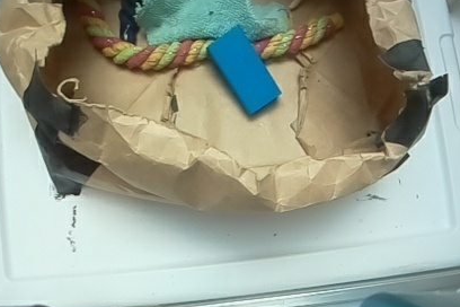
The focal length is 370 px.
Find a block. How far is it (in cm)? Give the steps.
Pixel: (242, 70)
Endpoints: (221, 36), (267, 106)
Apparent span = √((267 − 221)² + (106 − 36)²) = 84 px
Physical span ≈ 6.4 cm
Depth = focal length × physical span / apparent span = 370 × 6.4 / 84 = 28.2 cm
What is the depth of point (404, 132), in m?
0.19
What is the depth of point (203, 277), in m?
0.29
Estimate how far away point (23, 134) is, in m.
0.31
